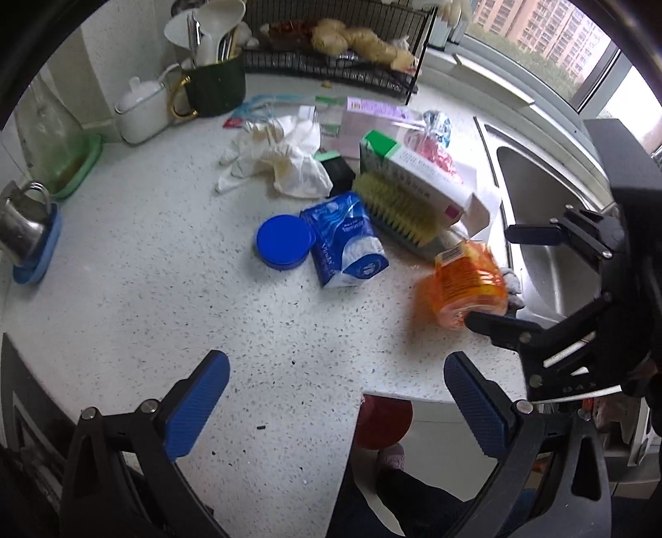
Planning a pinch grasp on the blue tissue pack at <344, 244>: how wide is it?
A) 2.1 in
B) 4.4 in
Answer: A)
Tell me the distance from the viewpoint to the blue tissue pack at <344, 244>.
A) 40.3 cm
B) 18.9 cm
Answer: B)
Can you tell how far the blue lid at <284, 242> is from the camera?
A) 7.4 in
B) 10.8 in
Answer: A)
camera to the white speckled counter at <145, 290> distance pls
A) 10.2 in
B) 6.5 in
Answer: B)
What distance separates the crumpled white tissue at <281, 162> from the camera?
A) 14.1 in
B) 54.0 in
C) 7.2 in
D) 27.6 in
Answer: C)
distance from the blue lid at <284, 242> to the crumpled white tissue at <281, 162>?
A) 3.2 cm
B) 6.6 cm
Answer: B)
